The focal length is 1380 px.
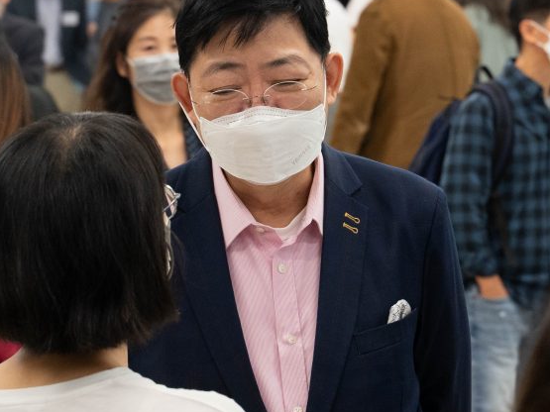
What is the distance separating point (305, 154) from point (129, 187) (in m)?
0.64

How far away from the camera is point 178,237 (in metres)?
2.13

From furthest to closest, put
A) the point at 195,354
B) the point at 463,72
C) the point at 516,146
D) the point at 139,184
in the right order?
the point at 463,72 > the point at 516,146 > the point at 195,354 > the point at 139,184

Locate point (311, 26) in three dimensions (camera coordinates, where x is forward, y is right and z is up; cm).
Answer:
(214, 6, 28)

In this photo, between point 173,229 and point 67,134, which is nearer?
point 67,134

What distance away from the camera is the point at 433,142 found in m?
4.04

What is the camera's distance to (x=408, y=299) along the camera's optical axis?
2.12 m

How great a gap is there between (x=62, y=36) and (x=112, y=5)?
1.92 ft

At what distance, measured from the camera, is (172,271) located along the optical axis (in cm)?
192

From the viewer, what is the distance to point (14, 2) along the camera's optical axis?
8424 mm

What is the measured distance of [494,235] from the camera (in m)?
3.97

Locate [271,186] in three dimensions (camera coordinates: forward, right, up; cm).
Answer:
(220, -1, 3)

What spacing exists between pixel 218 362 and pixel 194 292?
11cm

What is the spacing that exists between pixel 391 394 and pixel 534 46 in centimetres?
220

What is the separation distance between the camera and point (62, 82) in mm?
8029

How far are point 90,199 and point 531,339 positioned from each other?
24.0 inches

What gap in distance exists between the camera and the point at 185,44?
2139 millimetres

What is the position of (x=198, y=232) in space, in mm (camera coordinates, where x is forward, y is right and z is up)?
(2131, -118, -41)

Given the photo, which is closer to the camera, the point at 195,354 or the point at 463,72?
the point at 195,354

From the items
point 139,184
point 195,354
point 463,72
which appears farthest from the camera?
point 463,72

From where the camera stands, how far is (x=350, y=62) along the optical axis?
5.62 meters

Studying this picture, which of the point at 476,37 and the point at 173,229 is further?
the point at 476,37

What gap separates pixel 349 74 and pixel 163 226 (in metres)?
3.83
